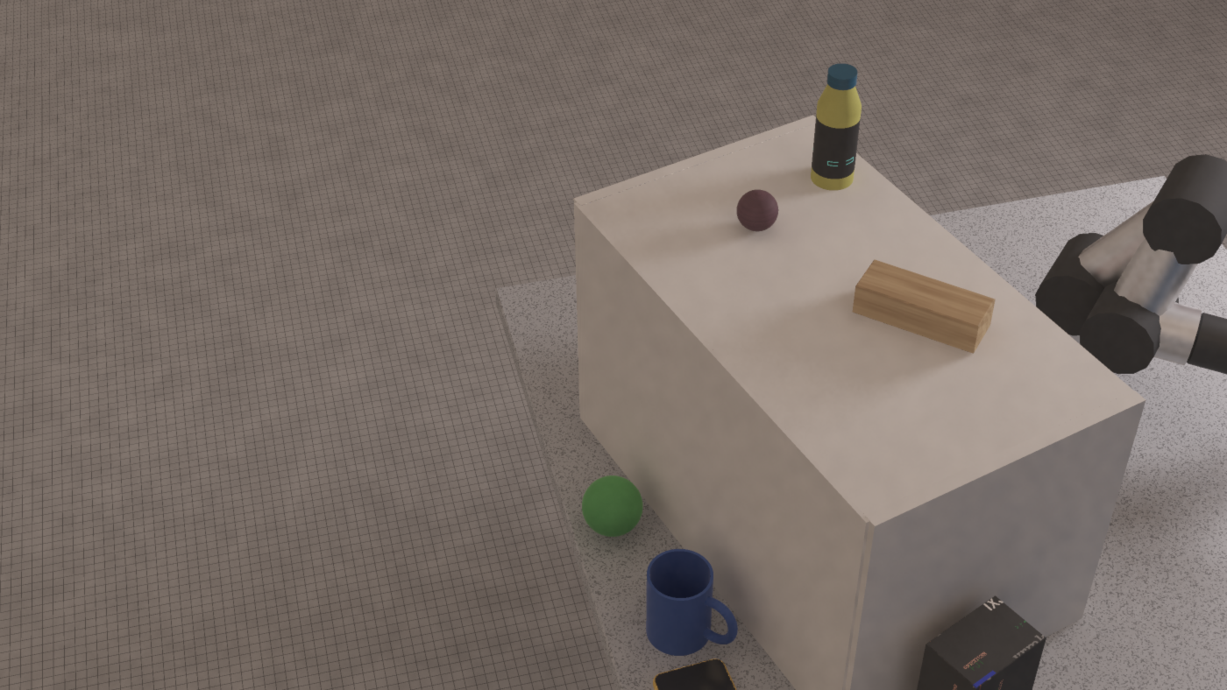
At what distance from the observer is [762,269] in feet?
5.43

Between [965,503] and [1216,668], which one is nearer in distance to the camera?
[965,503]

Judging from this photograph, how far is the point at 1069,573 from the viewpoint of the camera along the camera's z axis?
164.8 centimetres

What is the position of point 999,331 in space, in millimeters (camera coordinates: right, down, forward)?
(370, -13, 1585)

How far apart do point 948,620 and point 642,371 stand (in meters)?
0.40

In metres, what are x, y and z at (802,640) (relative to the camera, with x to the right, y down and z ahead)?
(0.183, 0.287, 1.607)

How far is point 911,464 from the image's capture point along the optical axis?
145.6 cm

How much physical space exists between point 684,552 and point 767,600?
0.10m

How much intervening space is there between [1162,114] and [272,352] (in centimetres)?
205.7

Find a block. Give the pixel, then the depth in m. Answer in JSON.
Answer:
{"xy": [923, 306], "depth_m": 1.559}

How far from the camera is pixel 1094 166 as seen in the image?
3.60 meters

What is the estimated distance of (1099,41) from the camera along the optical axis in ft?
13.06

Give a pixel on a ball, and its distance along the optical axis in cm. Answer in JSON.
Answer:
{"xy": [612, 506], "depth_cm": 176.9}

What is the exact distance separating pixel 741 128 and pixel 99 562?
1.71 meters

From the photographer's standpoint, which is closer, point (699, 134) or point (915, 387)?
point (915, 387)

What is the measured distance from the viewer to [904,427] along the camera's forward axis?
1.49 metres

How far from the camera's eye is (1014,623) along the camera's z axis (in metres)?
1.53

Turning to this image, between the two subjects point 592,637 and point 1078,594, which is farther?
point 592,637

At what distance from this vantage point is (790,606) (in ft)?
5.26
